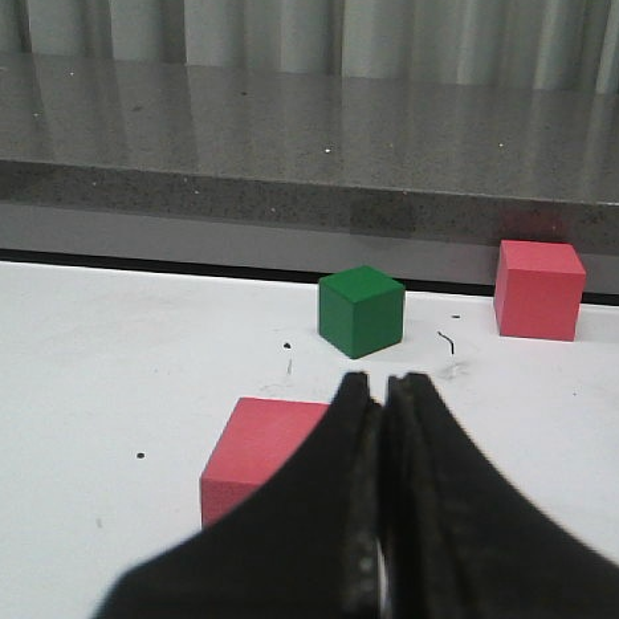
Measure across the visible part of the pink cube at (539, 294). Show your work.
Actual size ≈ 7.9 cm
Edge pixels: (535, 336), (544, 243)
Apparent size = √((544 − 535)² + (336 − 243)²) = 93 px
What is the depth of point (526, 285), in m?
0.499
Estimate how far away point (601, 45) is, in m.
1.095
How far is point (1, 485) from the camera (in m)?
0.345
